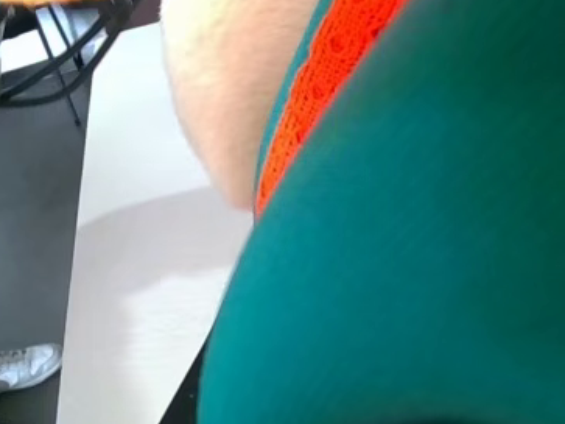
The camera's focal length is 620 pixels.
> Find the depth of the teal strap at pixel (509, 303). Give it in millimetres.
approx. 58 millimetres
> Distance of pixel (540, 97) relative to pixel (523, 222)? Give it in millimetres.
approx. 12 millimetres
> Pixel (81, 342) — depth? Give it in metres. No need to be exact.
approx. 0.39 metres
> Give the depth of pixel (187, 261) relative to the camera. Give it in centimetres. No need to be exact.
approx. 43 centimetres
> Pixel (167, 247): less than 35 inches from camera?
yes
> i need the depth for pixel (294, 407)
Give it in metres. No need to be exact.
approx. 0.06 metres
